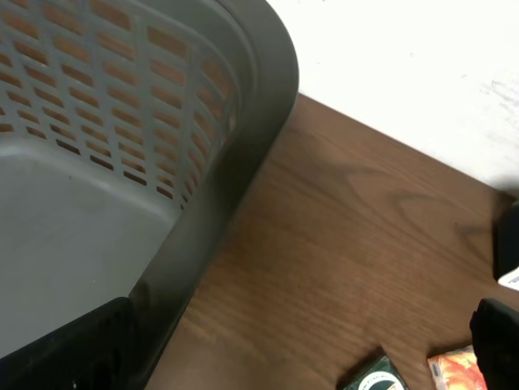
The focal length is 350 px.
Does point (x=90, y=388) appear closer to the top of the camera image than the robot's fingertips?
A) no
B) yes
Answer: A
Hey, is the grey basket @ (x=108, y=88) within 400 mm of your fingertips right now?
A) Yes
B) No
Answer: A
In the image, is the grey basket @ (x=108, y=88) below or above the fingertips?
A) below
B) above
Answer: B
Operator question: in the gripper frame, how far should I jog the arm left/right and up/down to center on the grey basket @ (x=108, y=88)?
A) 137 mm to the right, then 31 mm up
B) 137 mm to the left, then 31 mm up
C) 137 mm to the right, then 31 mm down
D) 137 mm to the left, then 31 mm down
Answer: B
